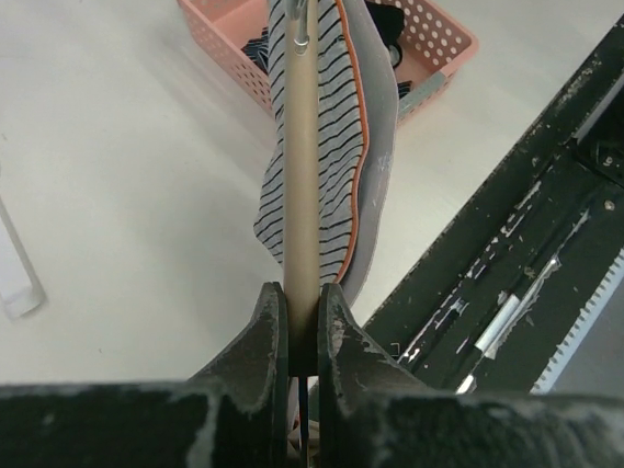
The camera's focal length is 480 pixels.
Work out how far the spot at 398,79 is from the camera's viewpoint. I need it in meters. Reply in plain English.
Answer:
From the viewpoint of this photo, the spot at 398,79 is 0.574 meters away.
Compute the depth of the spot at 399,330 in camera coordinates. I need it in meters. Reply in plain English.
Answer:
The image puts the spot at 399,330 at a depth of 0.476 meters.
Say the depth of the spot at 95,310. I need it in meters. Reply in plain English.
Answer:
Seen from the camera, the spot at 95,310 lies at a depth of 0.472 meters.
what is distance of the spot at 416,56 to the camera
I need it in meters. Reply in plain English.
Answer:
The distance between the camera and the spot at 416,56 comes out to 0.582 meters.
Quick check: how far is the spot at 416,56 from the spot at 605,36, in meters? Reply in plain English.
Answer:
A string stretched from the spot at 416,56 to the spot at 605,36 would measure 0.267 meters.
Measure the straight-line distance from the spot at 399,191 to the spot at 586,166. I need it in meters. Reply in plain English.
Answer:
The spot at 586,166 lies at a distance from the spot at 399,191 of about 0.221 meters.
